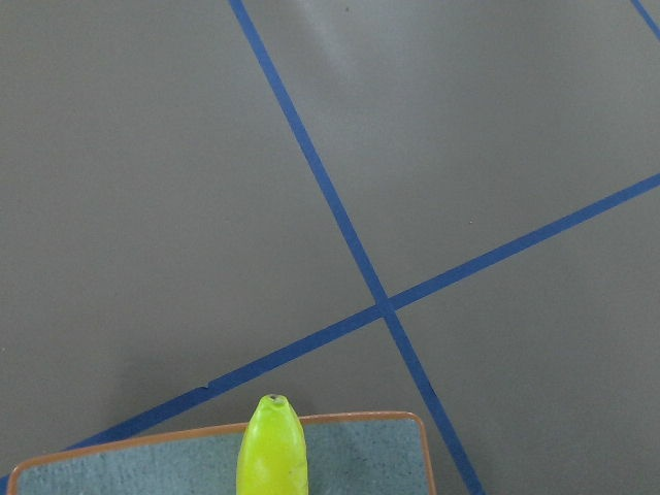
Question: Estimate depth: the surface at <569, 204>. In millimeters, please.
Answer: 406 mm

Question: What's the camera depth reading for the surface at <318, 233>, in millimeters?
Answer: 358 mm

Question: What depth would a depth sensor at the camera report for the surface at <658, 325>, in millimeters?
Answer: 387 mm

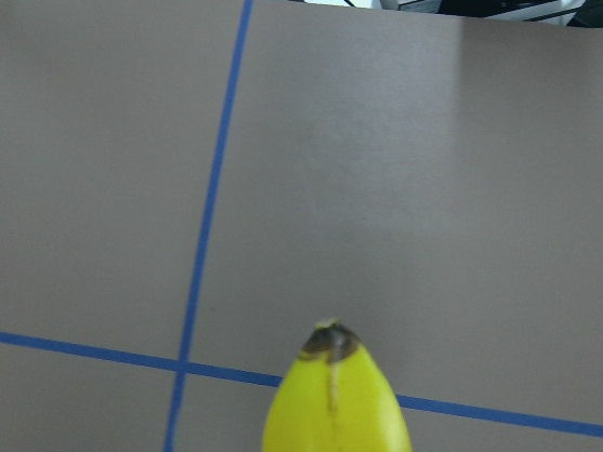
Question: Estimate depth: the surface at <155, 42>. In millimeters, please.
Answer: 531 mm

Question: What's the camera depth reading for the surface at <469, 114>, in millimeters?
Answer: 511 mm

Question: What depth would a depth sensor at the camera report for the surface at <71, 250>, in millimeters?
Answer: 480 mm

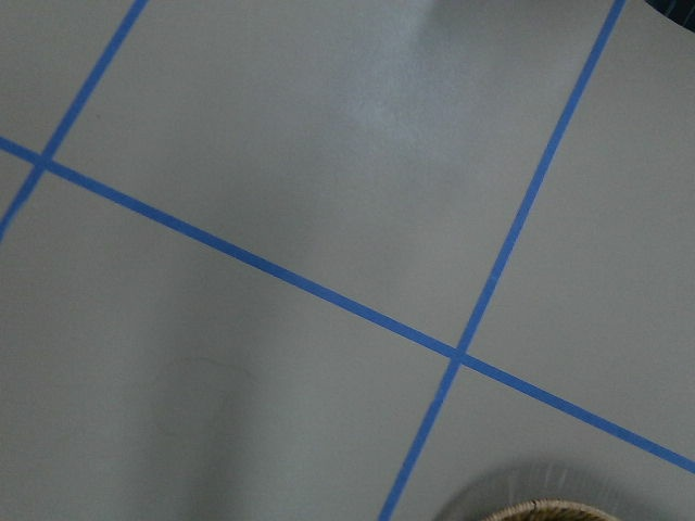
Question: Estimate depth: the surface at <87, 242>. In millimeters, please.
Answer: 421 mm

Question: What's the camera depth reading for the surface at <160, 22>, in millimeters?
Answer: 445 mm

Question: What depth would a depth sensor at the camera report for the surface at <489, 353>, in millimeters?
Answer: 453 mm

